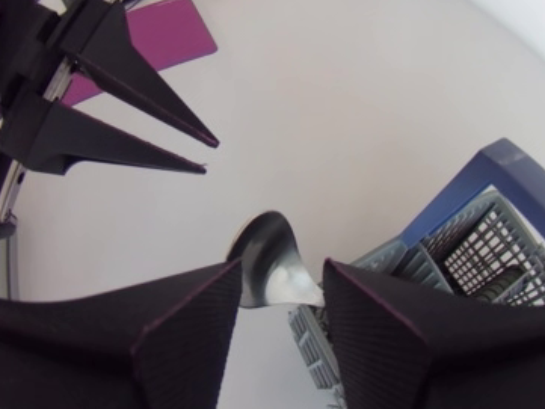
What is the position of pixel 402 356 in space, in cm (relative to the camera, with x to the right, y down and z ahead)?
(2.2, 2.7, 5.3)

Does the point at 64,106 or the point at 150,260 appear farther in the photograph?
the point at 150,260

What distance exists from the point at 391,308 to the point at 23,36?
0.532ft

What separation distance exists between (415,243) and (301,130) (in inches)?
9.48

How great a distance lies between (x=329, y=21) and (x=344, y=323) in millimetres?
535

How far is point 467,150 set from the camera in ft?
1.170

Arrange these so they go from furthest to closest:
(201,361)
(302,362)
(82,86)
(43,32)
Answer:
(82,86), (302,362), (43,32), (201,361)

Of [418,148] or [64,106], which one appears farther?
[418,148]

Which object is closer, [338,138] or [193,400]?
[193,400]

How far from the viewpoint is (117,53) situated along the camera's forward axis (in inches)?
4.95

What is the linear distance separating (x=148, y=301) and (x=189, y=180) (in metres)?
0.299

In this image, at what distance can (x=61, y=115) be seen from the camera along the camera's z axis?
0.119 metres

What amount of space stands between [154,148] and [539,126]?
50.0 centimetres

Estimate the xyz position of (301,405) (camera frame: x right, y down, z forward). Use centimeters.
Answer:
(2.1, 16.0, 23.9)

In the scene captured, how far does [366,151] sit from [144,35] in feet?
1.389

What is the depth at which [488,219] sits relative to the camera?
204 mm

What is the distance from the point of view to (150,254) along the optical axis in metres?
0.312

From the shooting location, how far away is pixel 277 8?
53.2 cm

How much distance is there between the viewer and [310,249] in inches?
12.06

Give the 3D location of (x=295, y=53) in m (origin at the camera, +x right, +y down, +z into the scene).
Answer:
(0.031, -0.215, 0.456)

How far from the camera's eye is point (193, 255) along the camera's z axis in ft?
1.014

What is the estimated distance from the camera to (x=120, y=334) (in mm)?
44

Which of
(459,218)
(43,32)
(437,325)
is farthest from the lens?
(459,218)
